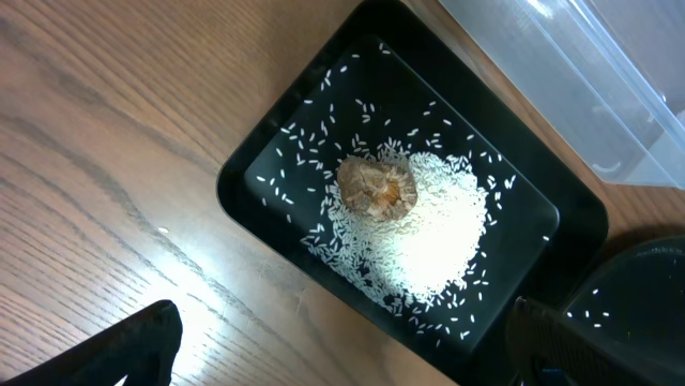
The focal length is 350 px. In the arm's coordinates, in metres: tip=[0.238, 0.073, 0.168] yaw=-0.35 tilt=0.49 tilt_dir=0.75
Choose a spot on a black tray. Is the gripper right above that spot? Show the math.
Black tray: pixel (405, 73)
Spot straight below the gripper: (288, 232)
Gap right in the image ≈ 0.093 m
Gap up in the image ≈ 0.128 m
Image right, in the arm's axes = (cos(yaw), sin(yaw)) = (cos(-0.35), sin(-0.35)) = (0.939, -0.343)
Image up, in the arm's axes = (-sin(yaw), cos(yaw)) = (0.343, 0.939)
Move = gap right · image right + gap up · image up = 0.093 · (0.939, -0.343) + 0.128 · (0.343, 0.939) = (0.131, 0.088) m
Goal = tip + move = (0.238, 0.073) + (0.131, 0.088) = (0.369, 0.161) m
Distance to move = √(0.131² + 0.088²) = 0.158 m
Lined up (within 0.02 m)? 0.158 ≥ 0.02, so no
